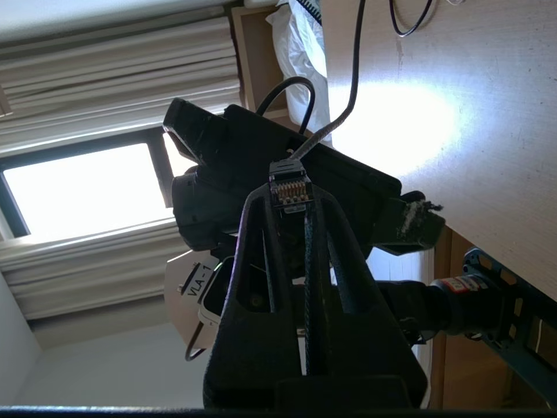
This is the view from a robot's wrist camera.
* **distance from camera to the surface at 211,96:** 262 cm
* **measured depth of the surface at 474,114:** 51 cm
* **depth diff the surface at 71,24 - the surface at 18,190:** -57 cm
